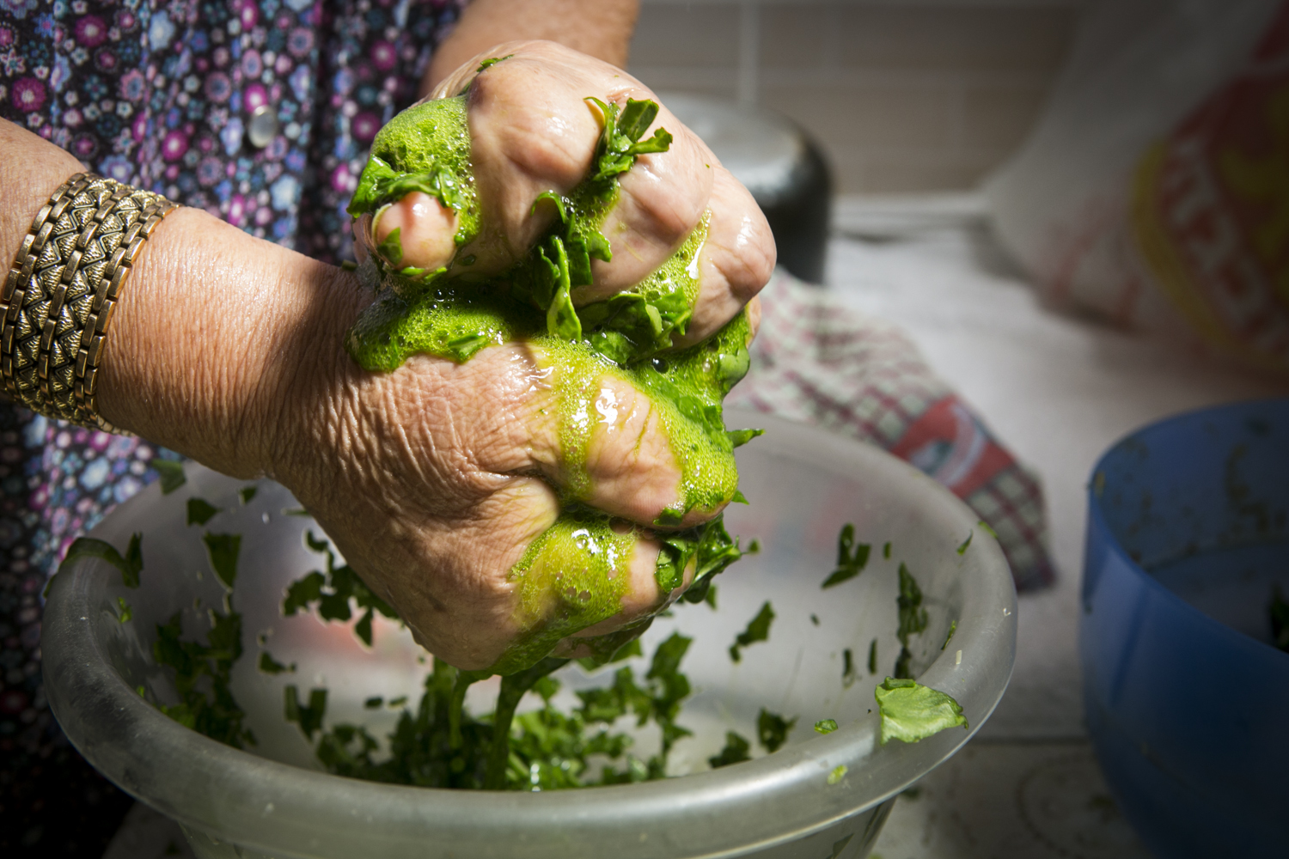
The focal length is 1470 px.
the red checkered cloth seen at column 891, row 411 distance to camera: 54.3 centimetres
